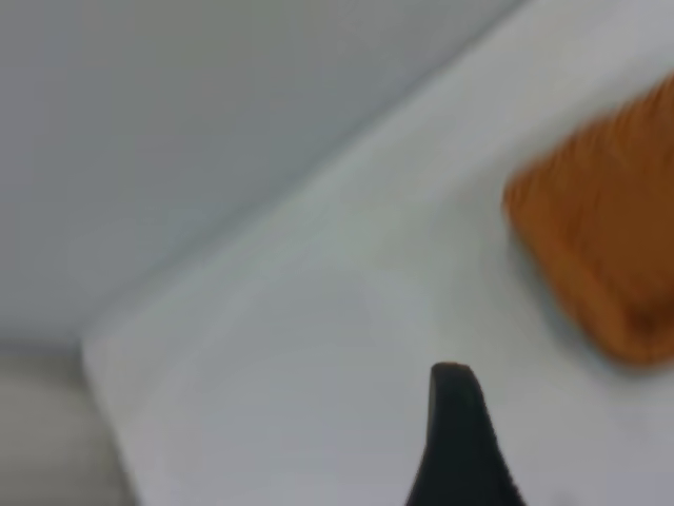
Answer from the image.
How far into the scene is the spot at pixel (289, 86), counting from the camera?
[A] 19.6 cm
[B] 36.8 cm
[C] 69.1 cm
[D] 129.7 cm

C

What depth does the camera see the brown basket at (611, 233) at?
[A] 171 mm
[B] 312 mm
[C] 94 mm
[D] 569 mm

D

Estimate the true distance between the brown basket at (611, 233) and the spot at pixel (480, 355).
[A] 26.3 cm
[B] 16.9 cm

B

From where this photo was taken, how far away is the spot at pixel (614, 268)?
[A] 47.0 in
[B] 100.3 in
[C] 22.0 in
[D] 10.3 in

C

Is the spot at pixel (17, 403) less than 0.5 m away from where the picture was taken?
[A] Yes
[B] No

B

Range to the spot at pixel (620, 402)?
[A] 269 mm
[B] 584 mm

B

